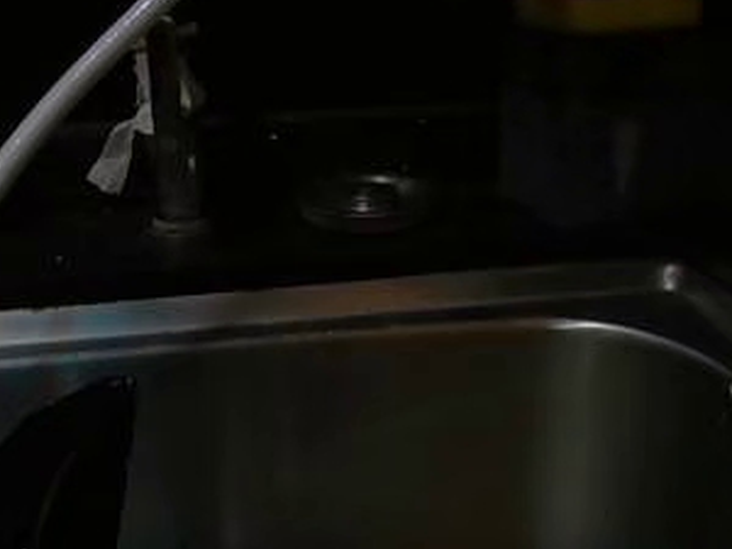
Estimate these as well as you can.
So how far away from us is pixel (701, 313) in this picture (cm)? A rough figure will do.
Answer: Its depth is about 49 cm.
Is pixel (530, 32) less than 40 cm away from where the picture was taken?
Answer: no
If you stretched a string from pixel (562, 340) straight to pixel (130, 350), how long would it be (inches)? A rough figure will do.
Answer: I get 8 in.
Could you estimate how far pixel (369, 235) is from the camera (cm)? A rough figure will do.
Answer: It's 52 cm away.
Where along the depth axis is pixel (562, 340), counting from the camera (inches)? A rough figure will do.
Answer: Close to 19 in.
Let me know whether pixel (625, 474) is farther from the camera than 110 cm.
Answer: no
